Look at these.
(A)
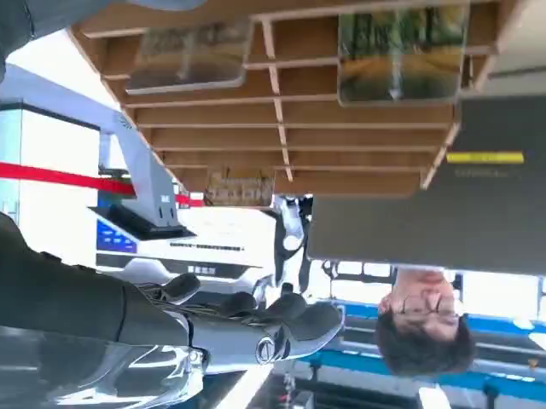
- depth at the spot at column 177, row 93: 22.4 cm.
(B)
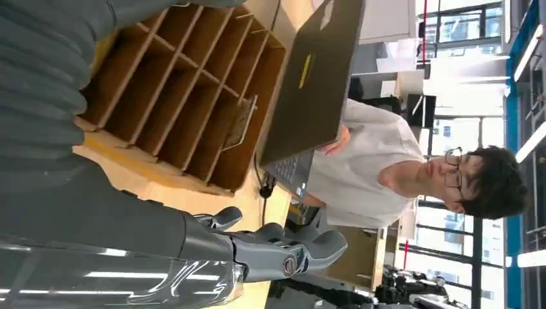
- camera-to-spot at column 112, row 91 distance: 22.6 cm.
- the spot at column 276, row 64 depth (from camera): 35.1 cm.
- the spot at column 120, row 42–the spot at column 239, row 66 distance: 12.9 cm.
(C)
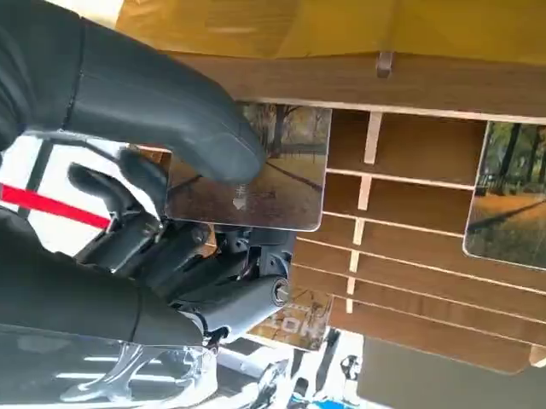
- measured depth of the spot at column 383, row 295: 24.8 cm.
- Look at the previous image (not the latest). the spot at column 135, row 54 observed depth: 23.6 cm.
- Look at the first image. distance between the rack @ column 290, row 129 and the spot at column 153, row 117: 9.4 cm.
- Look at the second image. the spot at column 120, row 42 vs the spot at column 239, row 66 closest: The spot at column 120, row 42.
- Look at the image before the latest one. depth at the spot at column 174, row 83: 27.7 cm.
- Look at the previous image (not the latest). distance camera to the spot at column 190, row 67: 27.9 cm.
